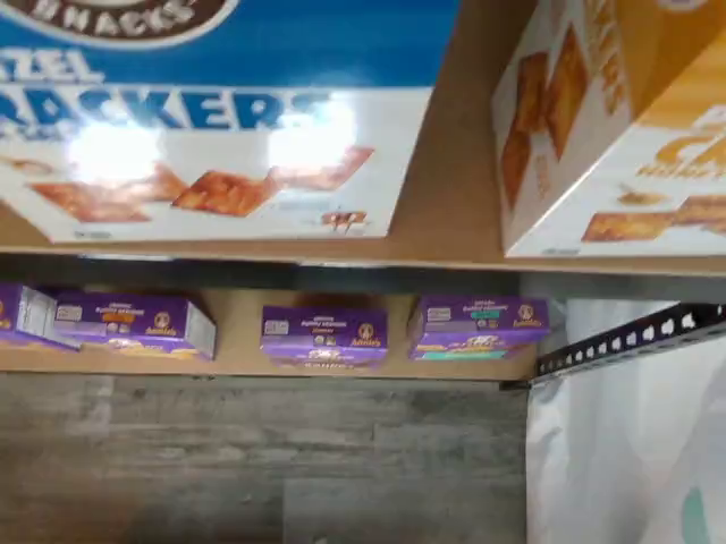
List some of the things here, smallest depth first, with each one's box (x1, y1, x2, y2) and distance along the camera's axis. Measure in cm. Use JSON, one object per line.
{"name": "blue and white cracker box", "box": [0, 0, 458, 243], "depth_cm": 18.1}
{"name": "yellow and white cracker box", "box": [492, 0, 726, 257], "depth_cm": 18.3}
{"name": "purple snack box", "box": [54, 291, 216, 359], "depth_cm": 73.4}
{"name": "purple snack box", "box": [261, 306, 387, 368], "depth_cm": 73.9}
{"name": "purple snack box", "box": [410, 296, 549, 360], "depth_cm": 75.1}
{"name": "purple snack box", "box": [0, 283, 81, 350], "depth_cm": 75.5}

